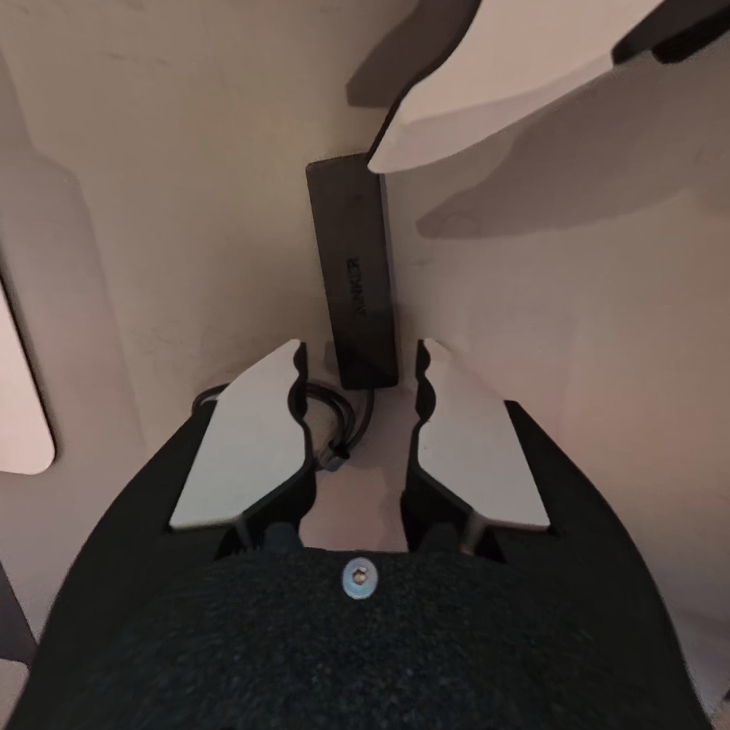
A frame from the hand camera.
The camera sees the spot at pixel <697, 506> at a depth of 0.17 m.
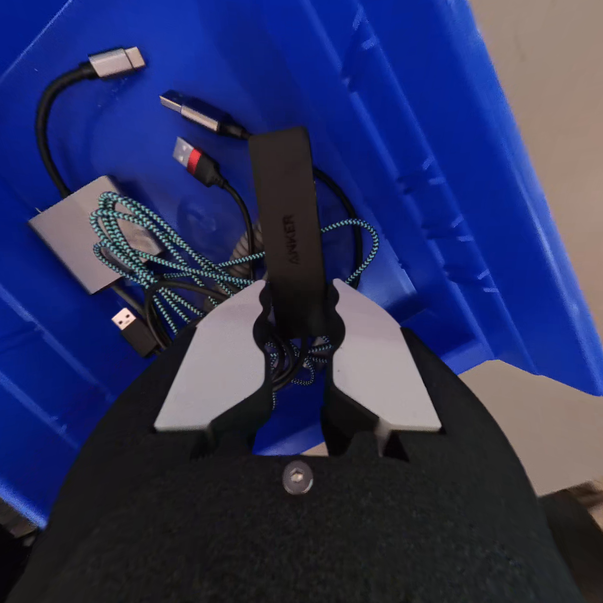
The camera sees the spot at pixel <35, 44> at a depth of 0.14 m.
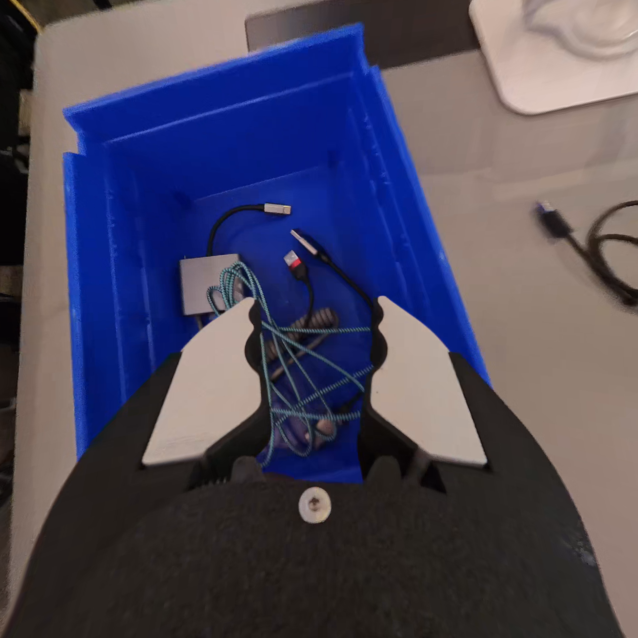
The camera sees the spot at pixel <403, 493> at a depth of 0.05 m.
